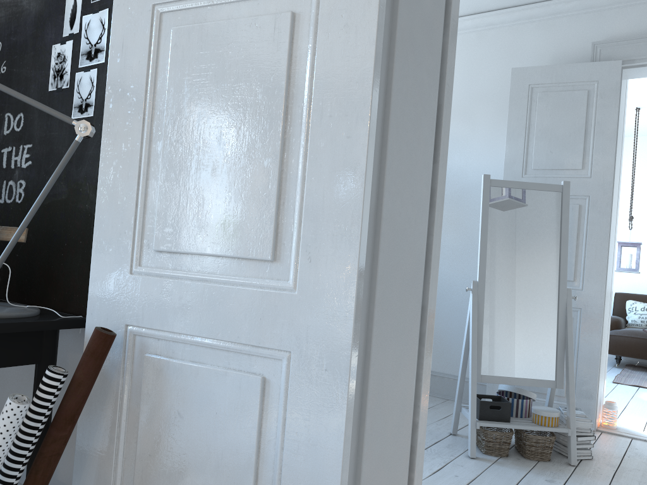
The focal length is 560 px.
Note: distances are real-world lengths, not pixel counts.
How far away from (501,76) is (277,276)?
3500 mm

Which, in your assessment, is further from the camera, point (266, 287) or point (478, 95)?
point (478, 95)

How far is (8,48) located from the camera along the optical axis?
1.82m

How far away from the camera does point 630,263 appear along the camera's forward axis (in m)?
5.82

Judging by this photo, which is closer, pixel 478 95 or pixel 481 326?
pixel 481 326

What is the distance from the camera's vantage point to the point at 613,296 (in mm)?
7100

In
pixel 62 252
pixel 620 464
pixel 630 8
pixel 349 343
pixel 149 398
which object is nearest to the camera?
pixel 349 343

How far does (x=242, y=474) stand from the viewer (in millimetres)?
1097

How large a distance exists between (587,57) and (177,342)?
358cm

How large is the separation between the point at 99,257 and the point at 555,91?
332 cm

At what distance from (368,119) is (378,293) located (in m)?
0.33

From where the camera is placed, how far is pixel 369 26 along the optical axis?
1.02 meters

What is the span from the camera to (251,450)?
1091 mm

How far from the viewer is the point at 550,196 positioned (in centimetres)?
312

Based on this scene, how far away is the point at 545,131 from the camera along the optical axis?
3688 millimetres

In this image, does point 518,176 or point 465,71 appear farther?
point 465,71

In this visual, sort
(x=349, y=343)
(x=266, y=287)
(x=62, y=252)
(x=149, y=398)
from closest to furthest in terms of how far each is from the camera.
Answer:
(x=349, y=343) < (x=266, y=287) < (x=149, y=398) < (x=62, y=252)

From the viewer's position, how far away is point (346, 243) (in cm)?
102

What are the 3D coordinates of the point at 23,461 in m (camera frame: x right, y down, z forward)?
(-0.61, 0.42, 1.14)

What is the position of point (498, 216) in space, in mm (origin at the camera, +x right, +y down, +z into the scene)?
(968, -199, 3103)

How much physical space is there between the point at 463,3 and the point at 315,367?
362cm

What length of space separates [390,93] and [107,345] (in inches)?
30.9

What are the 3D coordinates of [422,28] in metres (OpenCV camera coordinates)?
(0.21, -0.47, 1.17)
